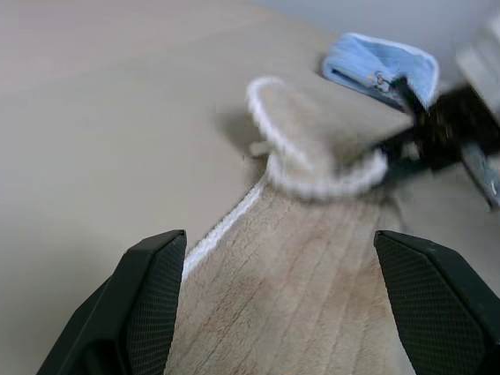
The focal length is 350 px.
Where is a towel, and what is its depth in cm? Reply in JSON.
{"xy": [362, 63], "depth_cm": 47.0}
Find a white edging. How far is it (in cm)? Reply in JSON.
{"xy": [197, 253], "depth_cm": 19.3}
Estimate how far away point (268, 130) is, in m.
0.250
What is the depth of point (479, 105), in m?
0.207
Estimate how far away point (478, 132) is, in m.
0.211
